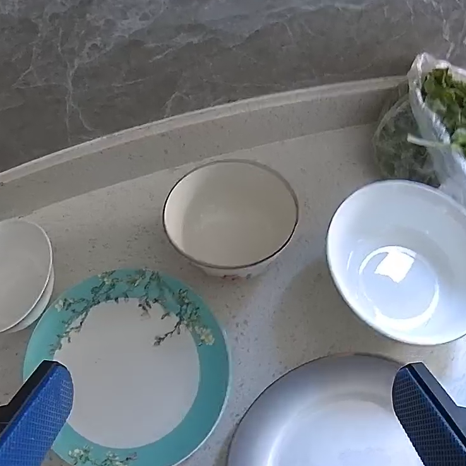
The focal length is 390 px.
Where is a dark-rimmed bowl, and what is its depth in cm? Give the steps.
Location: (230, 217)
Edge pixels: (181, 177), (281, 252)
Size in pixels = √((281 − 181)² + (252 − 177)²) = 125 px
True size ≈ 10.2 cm
Depth = focal length × true size / size in pixels = 390 × 10.2 / 125 = 31.8 cm
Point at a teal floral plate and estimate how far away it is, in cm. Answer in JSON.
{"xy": [131, 372], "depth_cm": 29.4}
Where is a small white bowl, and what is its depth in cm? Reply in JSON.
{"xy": [1, 277], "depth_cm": 33.4}
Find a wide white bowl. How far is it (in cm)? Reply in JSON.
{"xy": [410, 261], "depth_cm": 32.5}
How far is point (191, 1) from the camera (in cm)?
24.4
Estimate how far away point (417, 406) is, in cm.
8.7
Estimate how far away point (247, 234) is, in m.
0.343
